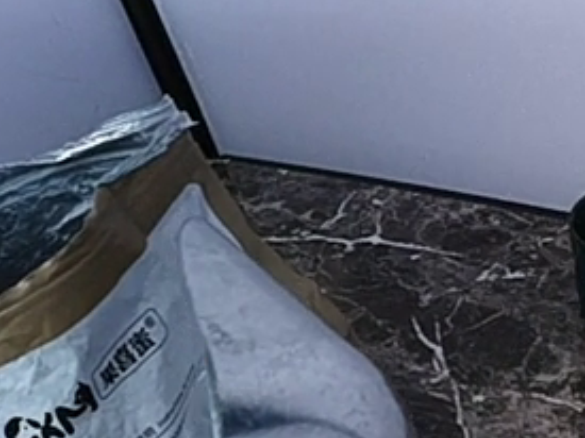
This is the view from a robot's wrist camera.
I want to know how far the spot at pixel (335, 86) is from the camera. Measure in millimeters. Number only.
822
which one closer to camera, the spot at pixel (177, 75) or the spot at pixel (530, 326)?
spot at pixel (530, 326)
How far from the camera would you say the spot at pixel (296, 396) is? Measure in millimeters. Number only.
108
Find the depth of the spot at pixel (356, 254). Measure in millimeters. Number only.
727
